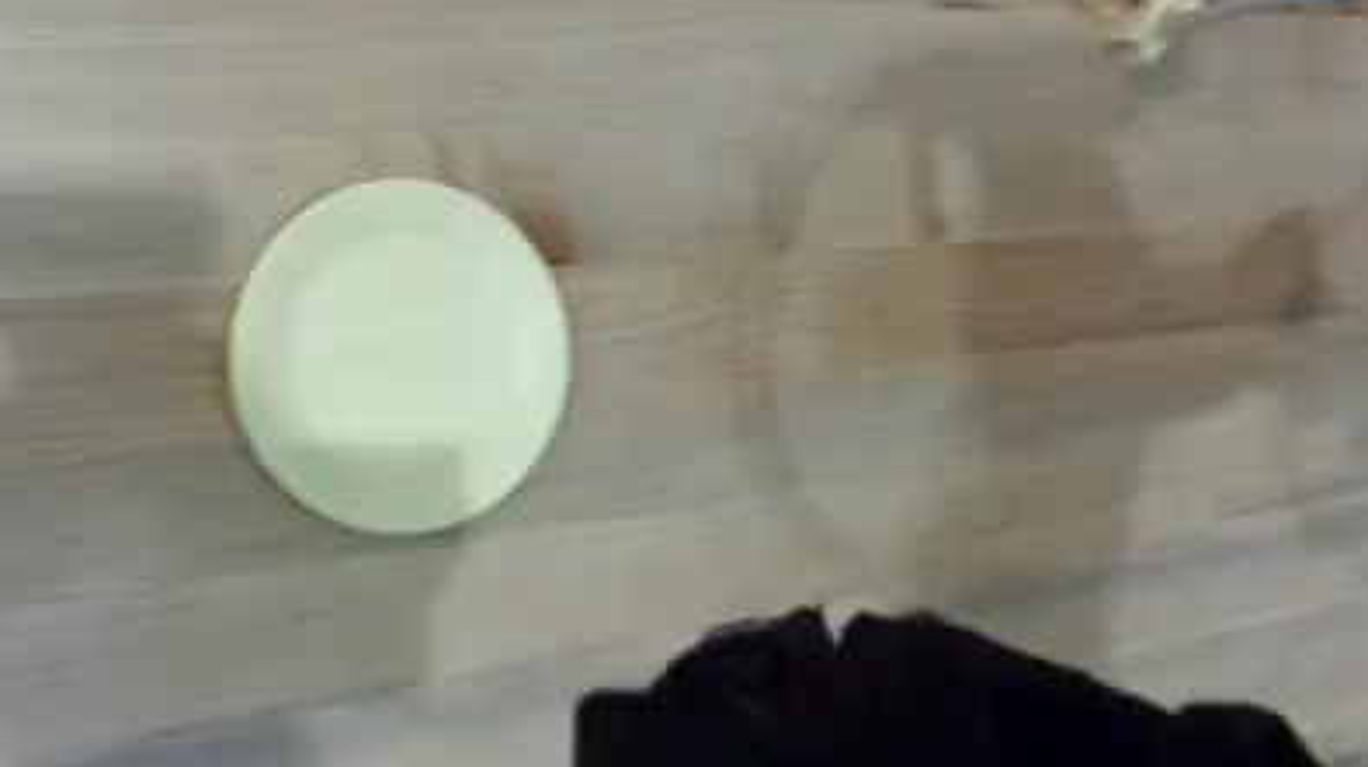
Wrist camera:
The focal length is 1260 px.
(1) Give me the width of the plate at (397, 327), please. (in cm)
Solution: 11.4 centimetres
